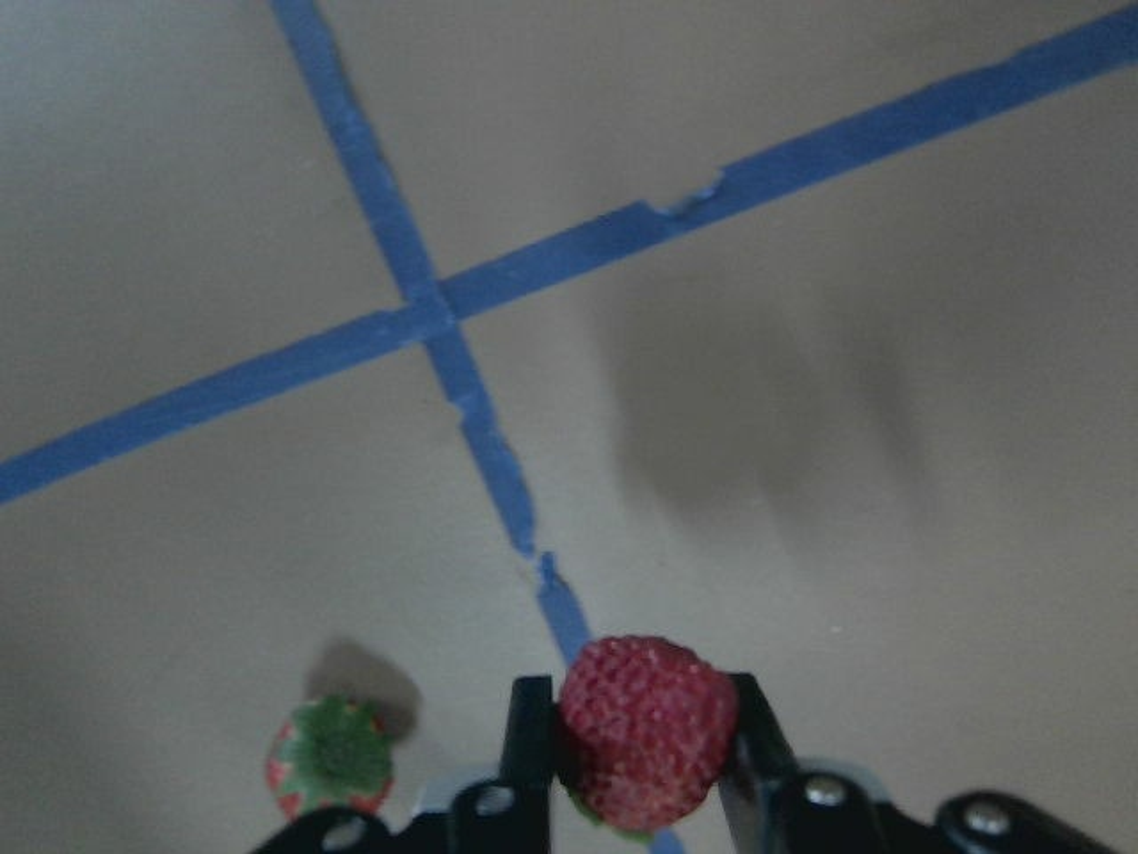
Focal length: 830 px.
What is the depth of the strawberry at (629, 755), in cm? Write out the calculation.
Actual size ≈ 3.0 cm
Edge pixels: (602, 819), (676, 646)
Apparent size = √((676 − 602)² + (819 − 646)²) = 188 px
Distance from the camera = focal length × actual size ÷ apparent size = 830 × 3.0 ÷ 188 = 13.2 cm
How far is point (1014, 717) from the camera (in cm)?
20.0
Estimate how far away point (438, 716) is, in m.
0.222
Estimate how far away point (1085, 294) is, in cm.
16.8
